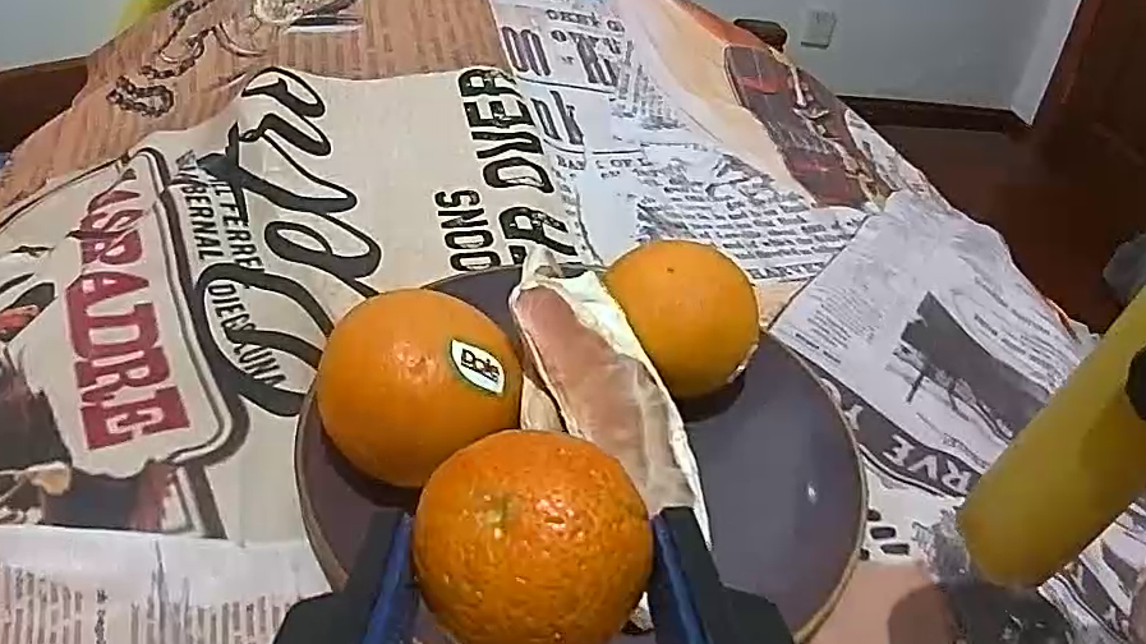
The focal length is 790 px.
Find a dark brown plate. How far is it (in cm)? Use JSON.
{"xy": [773, 445], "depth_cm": 28.1}
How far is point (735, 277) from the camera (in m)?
0.288
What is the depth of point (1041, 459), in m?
0.172
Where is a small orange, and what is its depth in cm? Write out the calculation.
Position in the image: (532, 525)
Edges: (414, 546), (652, 546)
Span in pixels = 652 - 414 = 238 px
True span ≈ 3.4 cm
Depth = focal length * true span / span in pixels = 790 * 3.4 / 238 = 11.3 cm
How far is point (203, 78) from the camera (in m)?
0.504
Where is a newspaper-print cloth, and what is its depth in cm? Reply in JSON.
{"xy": [41, 491], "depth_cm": 21.5}
